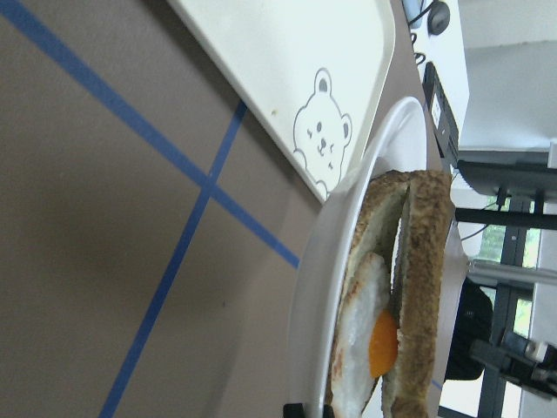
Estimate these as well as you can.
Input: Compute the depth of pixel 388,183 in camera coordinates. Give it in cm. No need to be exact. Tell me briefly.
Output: That's 19 cm.
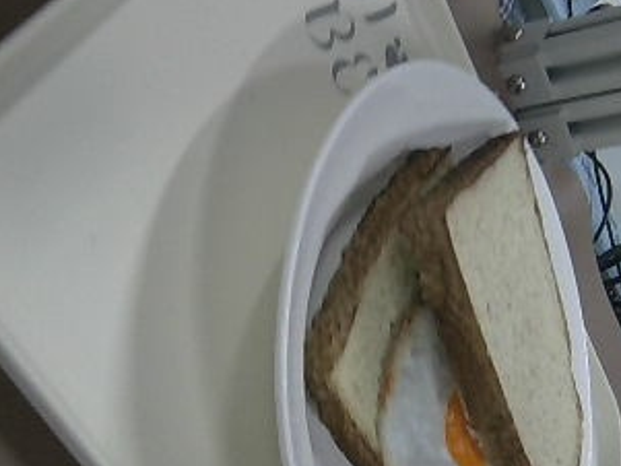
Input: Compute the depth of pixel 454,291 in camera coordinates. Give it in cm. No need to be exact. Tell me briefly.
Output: That's 32 cm.
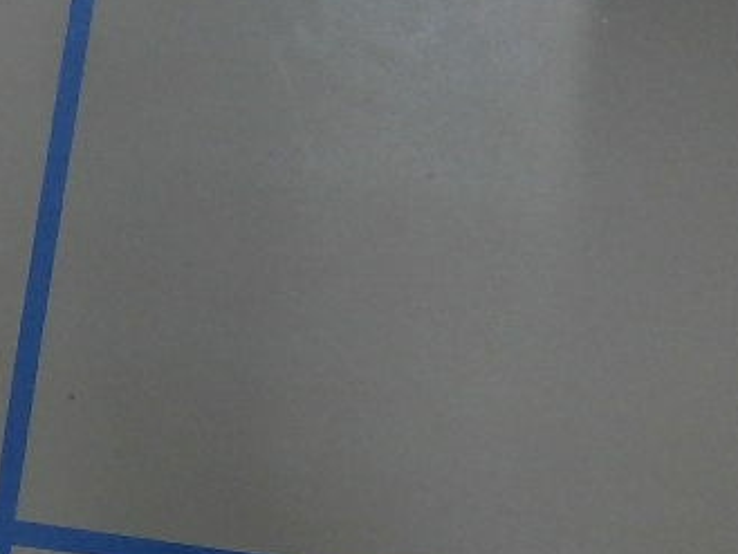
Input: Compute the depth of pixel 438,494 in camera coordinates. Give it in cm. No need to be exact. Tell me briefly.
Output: That's 42 cm.
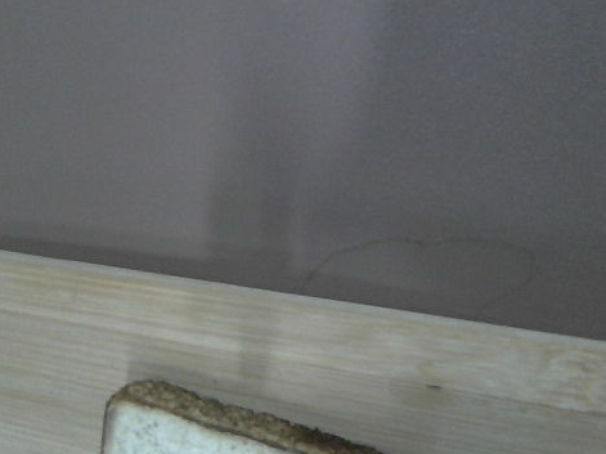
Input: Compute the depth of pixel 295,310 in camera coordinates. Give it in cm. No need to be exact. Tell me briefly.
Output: That's 19 cm.
